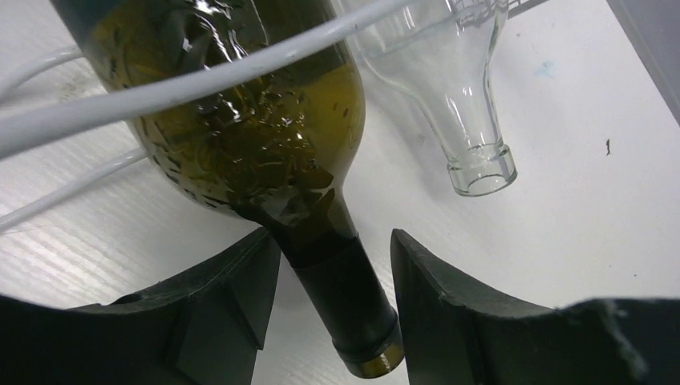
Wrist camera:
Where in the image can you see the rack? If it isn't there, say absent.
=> (160, 88)
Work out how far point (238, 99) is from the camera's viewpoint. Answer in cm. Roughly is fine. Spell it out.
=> Nine centimetres
